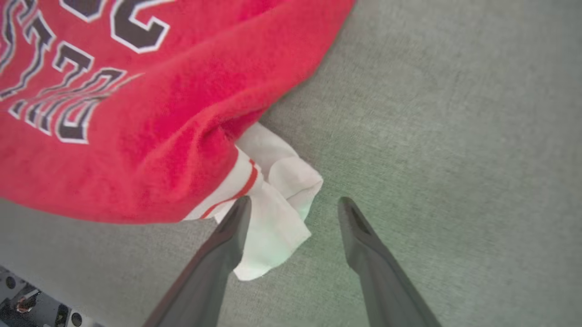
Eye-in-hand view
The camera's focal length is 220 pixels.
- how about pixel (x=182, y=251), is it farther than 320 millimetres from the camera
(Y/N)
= N
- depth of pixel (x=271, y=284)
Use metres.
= 0.148
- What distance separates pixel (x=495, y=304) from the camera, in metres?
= 0.135
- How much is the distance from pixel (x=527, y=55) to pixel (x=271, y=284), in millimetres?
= 227
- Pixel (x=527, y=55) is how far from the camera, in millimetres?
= 138
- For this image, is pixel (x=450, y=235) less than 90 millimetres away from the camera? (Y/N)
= N
